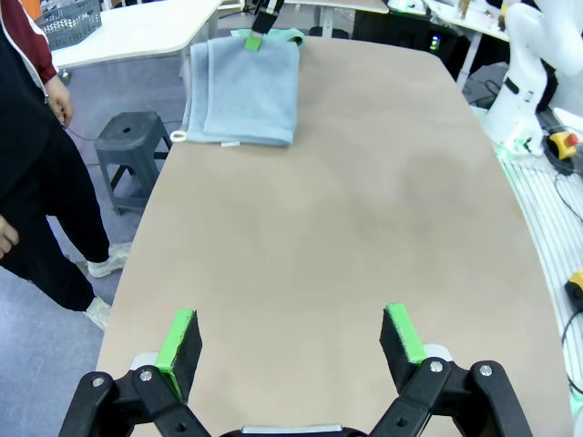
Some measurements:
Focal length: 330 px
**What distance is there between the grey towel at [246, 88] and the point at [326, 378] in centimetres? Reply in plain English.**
Roughly 44.2 cm in a straight line.

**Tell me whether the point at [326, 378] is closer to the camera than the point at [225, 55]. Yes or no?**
yes

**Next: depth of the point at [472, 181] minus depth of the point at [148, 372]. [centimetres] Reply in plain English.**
41.4 cm behind.

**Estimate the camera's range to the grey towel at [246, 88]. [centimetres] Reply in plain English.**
Somewhere near 51.0 cm.

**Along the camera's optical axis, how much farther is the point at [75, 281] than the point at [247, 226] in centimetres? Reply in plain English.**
I'd say 46.1 cm.

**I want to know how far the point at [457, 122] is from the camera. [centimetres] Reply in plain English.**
Close to 60.6 cm.

